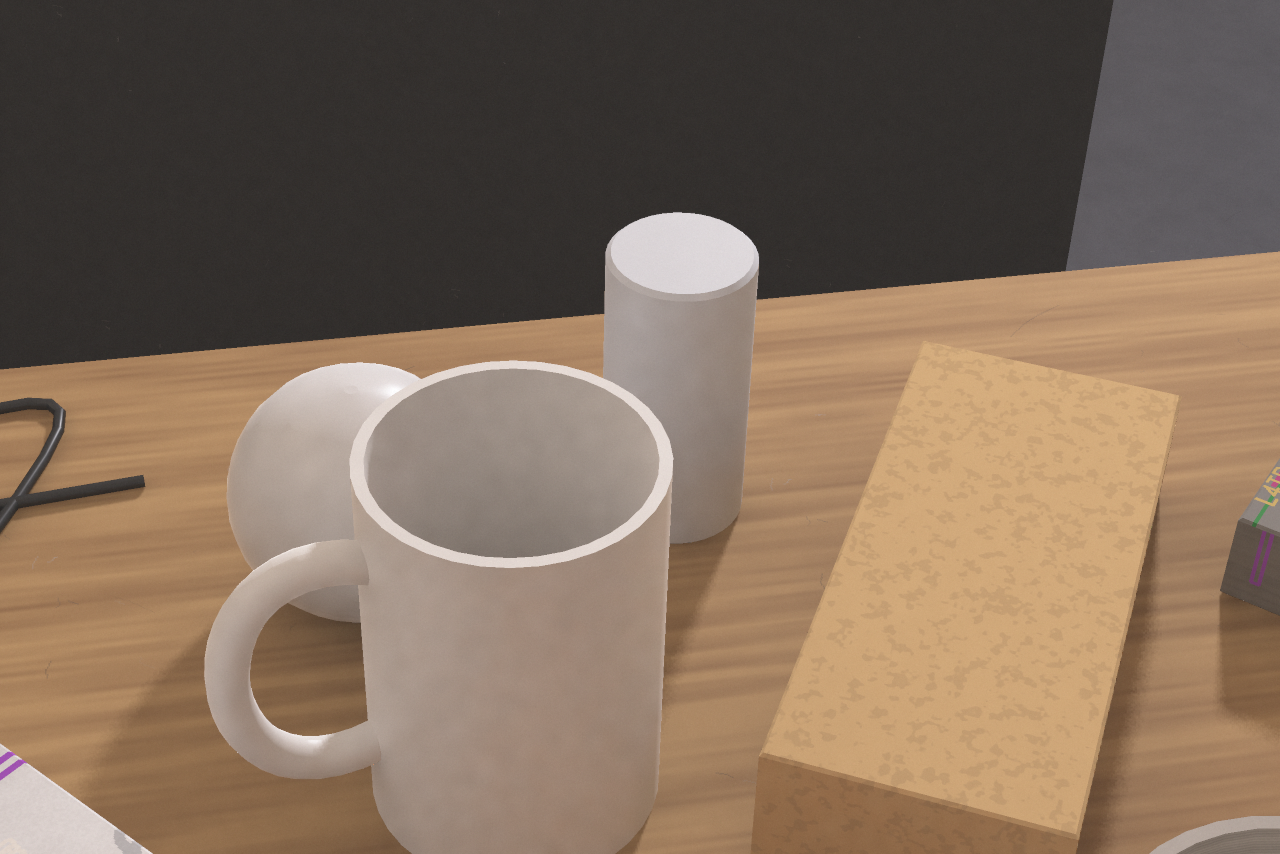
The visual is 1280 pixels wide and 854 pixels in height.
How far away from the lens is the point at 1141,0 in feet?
7.907

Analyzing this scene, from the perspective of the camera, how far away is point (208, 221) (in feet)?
3.445

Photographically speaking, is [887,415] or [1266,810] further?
[887,415]

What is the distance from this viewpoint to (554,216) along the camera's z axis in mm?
1085

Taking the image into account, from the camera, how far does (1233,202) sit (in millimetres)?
2103

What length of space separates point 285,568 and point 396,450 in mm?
44

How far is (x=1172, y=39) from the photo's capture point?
2345 millimetres

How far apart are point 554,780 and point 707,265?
0.144 metres

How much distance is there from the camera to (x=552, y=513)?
534 millimetres

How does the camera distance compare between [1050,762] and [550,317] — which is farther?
[550,317]

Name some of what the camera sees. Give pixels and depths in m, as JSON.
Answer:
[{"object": "mug", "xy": [480, 645], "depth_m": 0.470}]

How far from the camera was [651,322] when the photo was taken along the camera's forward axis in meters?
0.566

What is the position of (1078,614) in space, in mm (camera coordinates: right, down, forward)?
(107, 46, 543)

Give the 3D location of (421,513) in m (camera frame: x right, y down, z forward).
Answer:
(-0.051, 0.020, 0.523)

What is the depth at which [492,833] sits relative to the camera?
508 millimetres

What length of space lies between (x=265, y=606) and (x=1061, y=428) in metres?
0.232

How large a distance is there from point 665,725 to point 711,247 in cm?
12.3

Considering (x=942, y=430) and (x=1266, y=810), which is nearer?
(x=1266, y=810)
